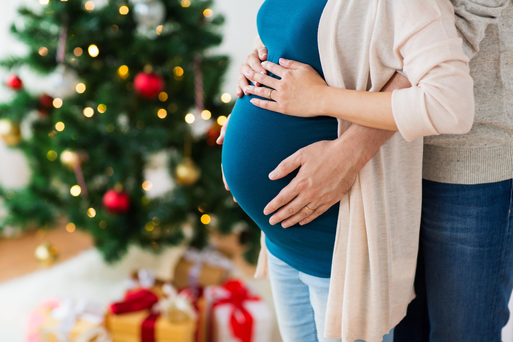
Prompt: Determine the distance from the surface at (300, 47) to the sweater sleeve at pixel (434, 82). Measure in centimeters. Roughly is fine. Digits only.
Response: 34

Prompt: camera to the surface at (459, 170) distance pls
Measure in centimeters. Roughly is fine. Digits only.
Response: 126

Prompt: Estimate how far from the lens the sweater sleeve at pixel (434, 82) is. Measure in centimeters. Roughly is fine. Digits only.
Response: 99

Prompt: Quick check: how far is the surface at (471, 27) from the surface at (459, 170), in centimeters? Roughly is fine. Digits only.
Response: 36

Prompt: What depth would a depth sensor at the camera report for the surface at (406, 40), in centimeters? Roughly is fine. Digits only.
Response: 102

